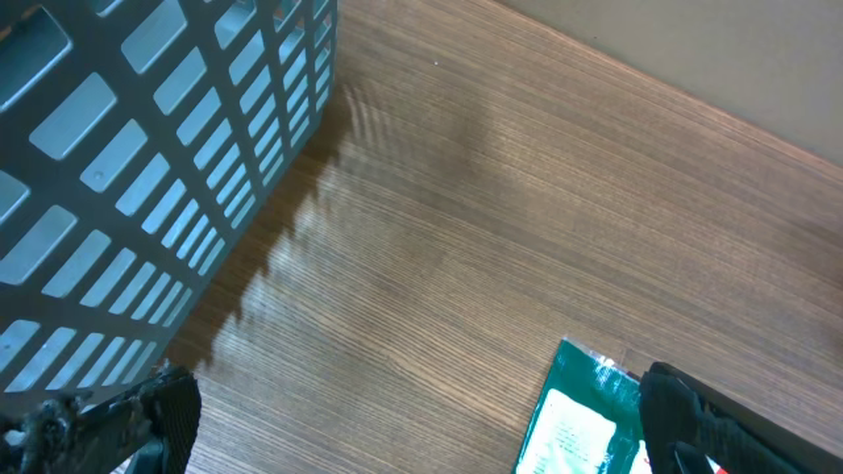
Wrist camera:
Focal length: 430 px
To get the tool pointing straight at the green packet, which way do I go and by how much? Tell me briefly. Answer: 11.4 cm right and 18.8 cm down, roughly.
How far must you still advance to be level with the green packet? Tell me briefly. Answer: Something like 13.7 cm.
